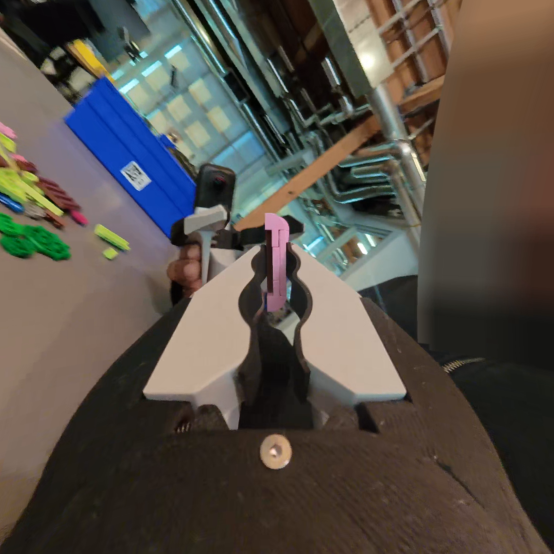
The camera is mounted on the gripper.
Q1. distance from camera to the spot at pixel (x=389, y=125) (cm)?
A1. approximately 256.5 cm

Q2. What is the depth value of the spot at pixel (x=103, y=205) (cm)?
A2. approximately 33.4 cm

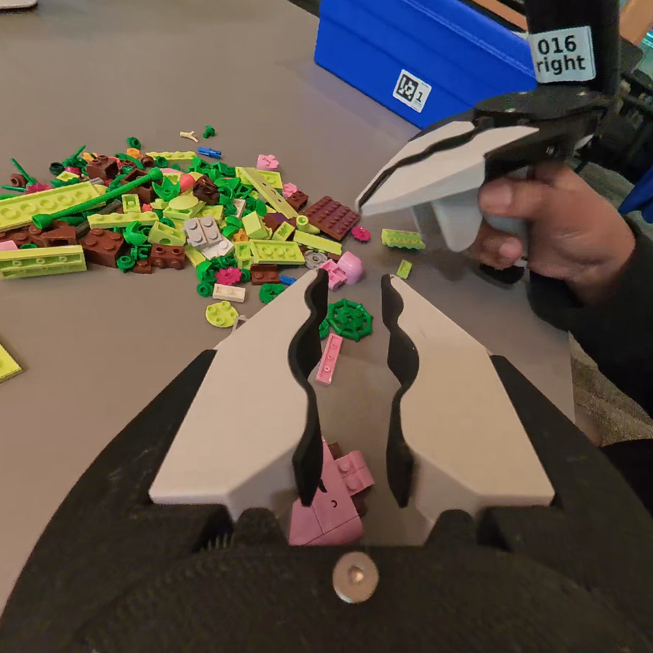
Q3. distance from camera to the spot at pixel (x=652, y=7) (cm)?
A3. approximately 181.0 cm

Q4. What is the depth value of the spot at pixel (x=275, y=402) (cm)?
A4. approximately 8.3 cm

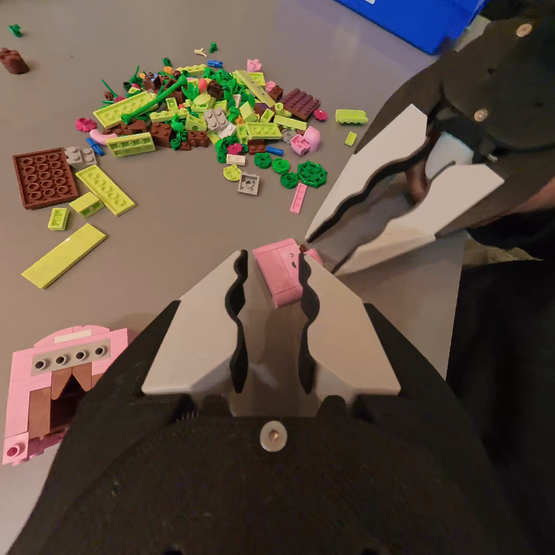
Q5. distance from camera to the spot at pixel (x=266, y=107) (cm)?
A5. approximately 22.6 cm

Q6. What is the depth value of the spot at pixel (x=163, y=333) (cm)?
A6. approximately 7.9 cm

